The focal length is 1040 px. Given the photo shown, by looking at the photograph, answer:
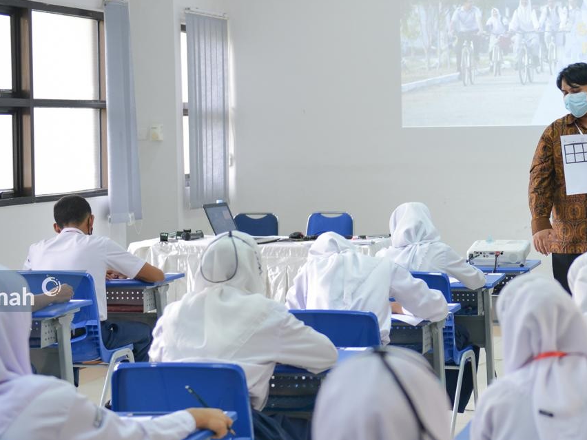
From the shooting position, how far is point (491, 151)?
29.0 feet

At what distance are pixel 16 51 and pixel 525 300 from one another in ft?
18.5

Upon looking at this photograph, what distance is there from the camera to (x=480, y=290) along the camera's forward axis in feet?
16.8

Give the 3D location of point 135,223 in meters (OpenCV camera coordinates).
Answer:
(-1.32, 0.03, 8.73)

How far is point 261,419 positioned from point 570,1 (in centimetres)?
647

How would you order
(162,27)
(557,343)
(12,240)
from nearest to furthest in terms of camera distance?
1. (557,343)
2. (12,240)
3. (162,27)

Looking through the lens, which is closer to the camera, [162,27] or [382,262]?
[382,262]

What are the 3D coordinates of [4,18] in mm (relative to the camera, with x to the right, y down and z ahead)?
(-1908, -1331, 6944)

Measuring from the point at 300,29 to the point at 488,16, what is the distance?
1701 mm

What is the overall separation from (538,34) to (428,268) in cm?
402

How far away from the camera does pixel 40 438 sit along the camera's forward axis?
6.98 ft

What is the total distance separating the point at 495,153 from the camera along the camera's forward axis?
8816mm

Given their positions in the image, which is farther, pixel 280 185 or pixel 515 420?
pixel 280 185

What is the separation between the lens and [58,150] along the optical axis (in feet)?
25.0

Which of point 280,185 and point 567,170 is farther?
point 280,185

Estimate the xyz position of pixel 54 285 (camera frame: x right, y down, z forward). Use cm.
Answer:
(-107, 29, 474)

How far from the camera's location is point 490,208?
8864mm

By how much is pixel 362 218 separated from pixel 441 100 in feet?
4.13

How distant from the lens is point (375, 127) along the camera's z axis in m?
9.16

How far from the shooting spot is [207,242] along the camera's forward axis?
23.0 feet

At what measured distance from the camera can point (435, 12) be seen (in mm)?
8911

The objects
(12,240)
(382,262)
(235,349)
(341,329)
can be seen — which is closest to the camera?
(235,349)

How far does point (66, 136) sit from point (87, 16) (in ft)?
2.93
